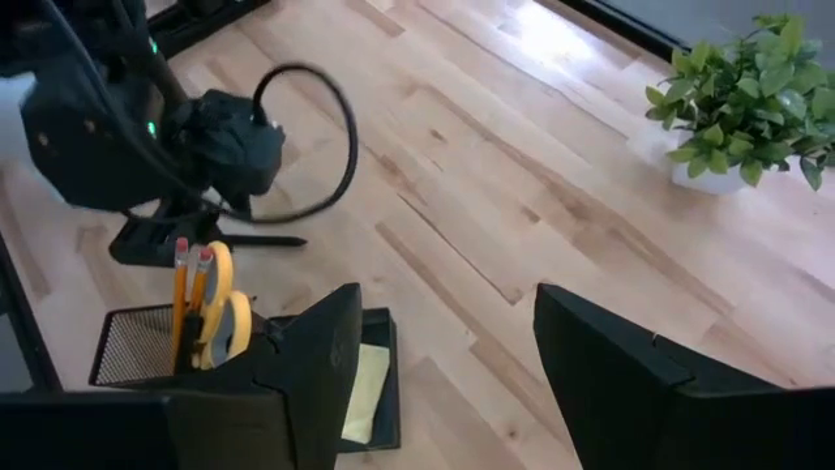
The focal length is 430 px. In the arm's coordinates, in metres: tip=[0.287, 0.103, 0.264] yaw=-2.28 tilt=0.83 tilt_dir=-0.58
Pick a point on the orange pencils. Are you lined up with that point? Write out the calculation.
Orange pencils: pixel (182, 294)
Going straight down, the gripper lands at: (473, 402)
Error right in the picture ≈ -0.196 m
Error up in the picture ≈ 0.061 m
Picture right, in the arm's axes = (cos(yaw), sin(yaw)) = (cos(-2.28), sin(-2.28)) = (-0.651, -0.759)
Picture up, in the arm's axes = (-sin(yaw), cos(yaw)) = (0.759, -0.651)
Move = error right × picture right + error up × picture up = -0.196 × (-0.651, -0.759) + 0.061 × (0.759, -0.651) = (0.174, 0.109) m
Goal = tip + move = (0.287, 0.103) + (0.174, 0.109) = (0.461, 0.212) m
Length of the move = √(0.174² + 0.109²) = 0.205 m
Lined up (within 0.02 m)? 0.205 ≥ 0.02, so no
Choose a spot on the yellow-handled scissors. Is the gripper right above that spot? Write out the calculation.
Yellow-handled scissors: pixel (225, 311)
Going straight down, the gripper lands at: (473, 402)
Error right in the picture ≈ -0.157 m
Error up in the picture ≈ 0.047 m
Picture right, in the arm's axes = (cos(yaw), sin(yaw)) = (cos(-2.28), sin(-2.28)) = (-0.651, -0.759)
Picture up, in the arm's axes = (-sin(yaw), cos(yaw)) = (0.759, -0.651)
Move = error right × picture right + error up × picture up = -0.157 × (-0.651, -0.759) + 0.047 × (0.759, -0.651) = (0.138, 0.089) m
Goal = tip + move = (0.287, 0.103) + (0.138, 0.089) = (0.425, 0.192) m
Length of the move = √(0.138² + 0.089²) = 0.164 m
Lined up (within 0.02 m)? 0.164 ≥ 0.02, so no
